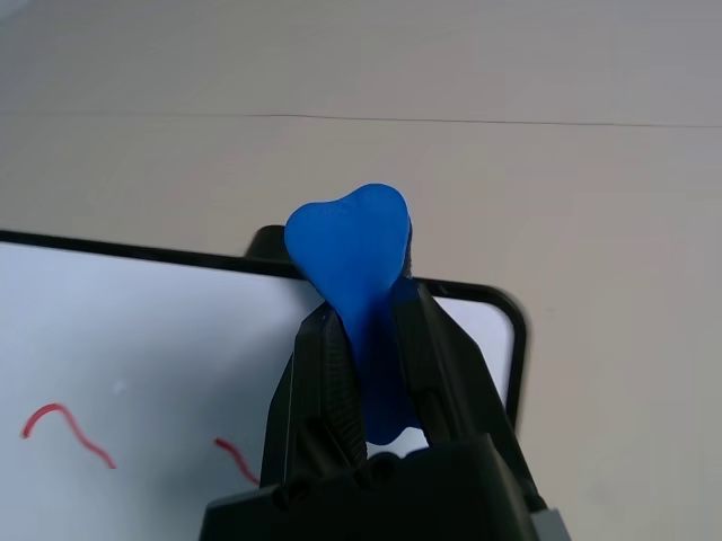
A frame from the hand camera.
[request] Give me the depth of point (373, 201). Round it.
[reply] Point (373, 201) lies at roughly 13 cm from the camera.
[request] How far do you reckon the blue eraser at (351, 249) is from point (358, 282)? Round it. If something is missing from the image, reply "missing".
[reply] A string stretched from the blue eraser at (351, 249) to point (358, 282) would measure 1 cm.
